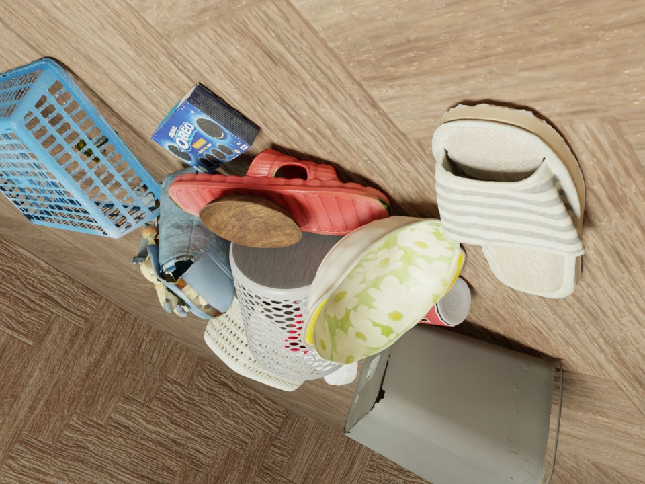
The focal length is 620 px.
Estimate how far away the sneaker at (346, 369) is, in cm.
96.2
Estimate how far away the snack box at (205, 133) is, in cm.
68.5
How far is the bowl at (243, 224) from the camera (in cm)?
65.3
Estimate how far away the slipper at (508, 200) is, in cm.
52.4
